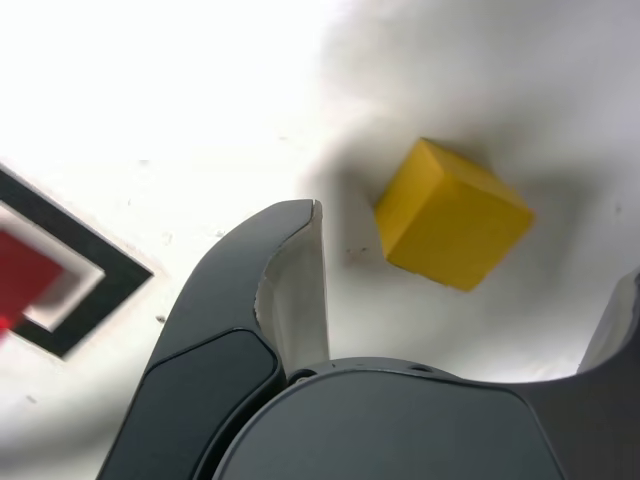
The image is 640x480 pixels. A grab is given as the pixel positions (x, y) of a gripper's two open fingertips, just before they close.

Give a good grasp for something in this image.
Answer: [[374, 238], [442, 132]]

